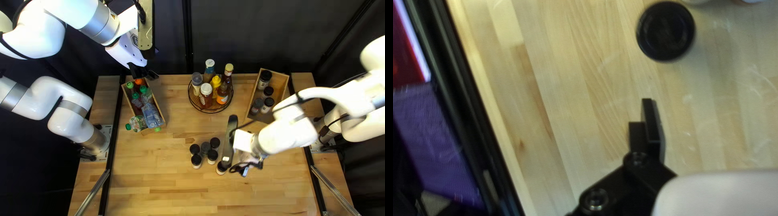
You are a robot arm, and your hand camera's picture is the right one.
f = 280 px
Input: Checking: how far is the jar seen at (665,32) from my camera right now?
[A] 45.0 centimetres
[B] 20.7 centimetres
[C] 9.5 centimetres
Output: [B] 20.7 centimetres
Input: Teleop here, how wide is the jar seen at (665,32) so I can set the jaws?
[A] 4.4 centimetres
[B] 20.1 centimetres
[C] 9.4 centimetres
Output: [A] 4.4 centimetres
